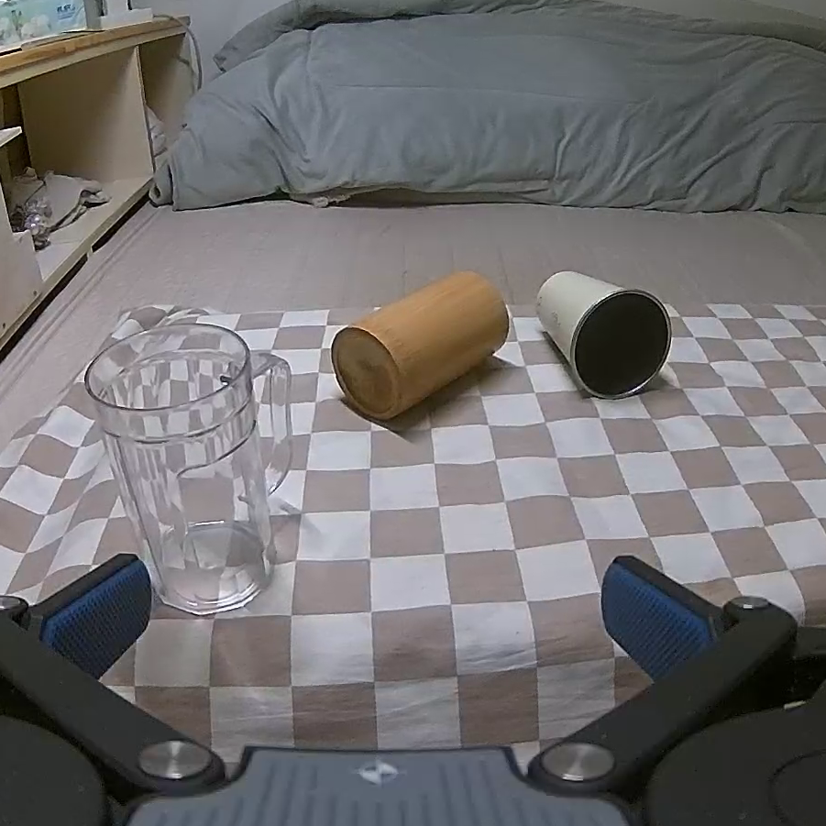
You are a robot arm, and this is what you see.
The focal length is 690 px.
<question>Should the white cup located at (614, 334) be slid right or left to be centred horizontally, assuming the camera doesn't move?</question>
<answer>Left</answer>
<question>Horizontal direction for moving the checkered cloth located at (446, 545) to the white cup located at (614, 334)? (left/right)</question>
<answer>Right</answer>
<question>On the screen, to get to the checkered cloth located at (446, 545), which vertical direction does the bamboo cup located at (390, 358) need to take?</question>
<answer>Down</answer>
<question>Work out the camera-relative left/right, up/down and forward/back move that takes the white cup located at (614, 334) to the spot where the bamboo cup located at (390, 358) is. Give it in mm.</question>
<answer>Left by 165 mm, down by 22 mm, back by 39 mm</answer>
<question>Looking at the gripper camera image, is the bamboo cup located at (390, 358) narrower than 200 mm?</question>
<answer>Yes</answer>
